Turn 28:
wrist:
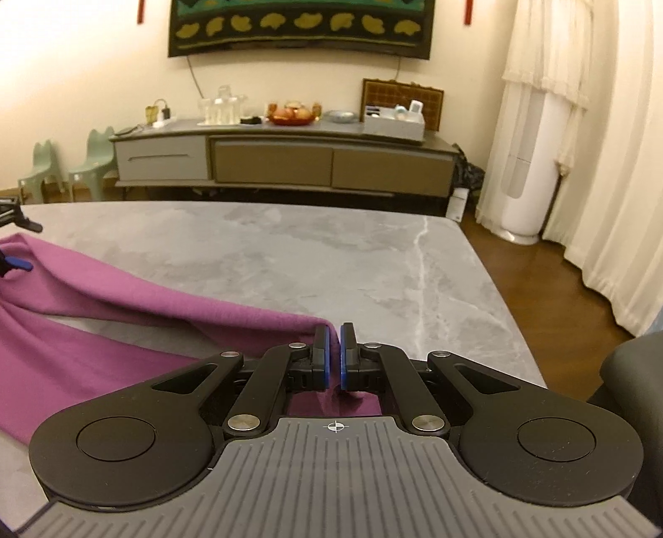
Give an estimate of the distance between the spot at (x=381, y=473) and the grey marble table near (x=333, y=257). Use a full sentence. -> From the spot at (x=381, y=473) to the grey marble table near (x=333, y=257) it is 0.40m.
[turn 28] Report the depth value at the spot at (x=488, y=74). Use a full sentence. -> From the lens, the spot at (x=488, y=74) is about 1.38m away.
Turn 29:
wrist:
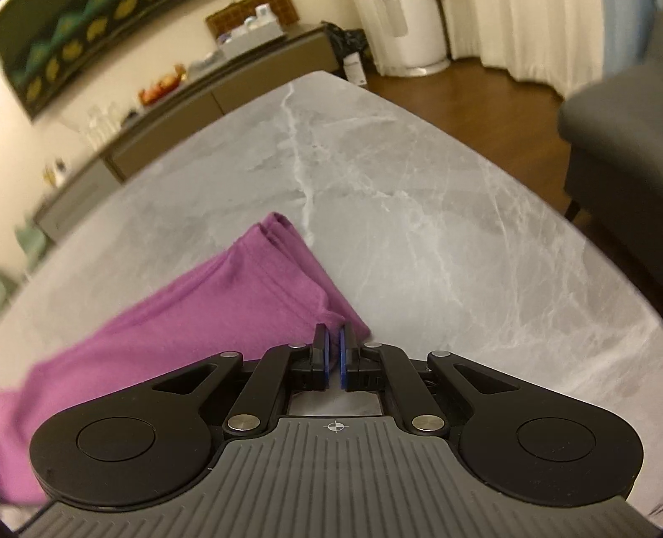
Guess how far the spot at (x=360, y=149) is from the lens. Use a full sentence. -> Along the camera's viewing axis, the spot at (x=360, y=149) is 0.28m out.
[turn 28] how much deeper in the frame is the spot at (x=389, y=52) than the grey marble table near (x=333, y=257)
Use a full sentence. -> Taking the grey marble table near (x=333, y=257) as the reference, the spot at (x=389, y=52) is farther away by 0.86m.
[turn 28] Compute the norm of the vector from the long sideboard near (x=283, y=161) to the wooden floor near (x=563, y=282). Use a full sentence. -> As the crow flies, the long sideboard near (x=283, y=161) to the wooden floor near (x=563, y=282) is 1.48m.
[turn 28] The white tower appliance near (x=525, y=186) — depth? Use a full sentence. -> The white tower appliance near (x=525, y=186) has a depth from the camera of 1.32m.
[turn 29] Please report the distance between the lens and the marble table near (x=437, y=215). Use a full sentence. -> The distance between the lens and the marble table near (x=437, y=215) is 0.20m.
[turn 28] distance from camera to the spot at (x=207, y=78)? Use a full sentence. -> The camera is separated from the spot at (x=207, y=78) by 1.46m.
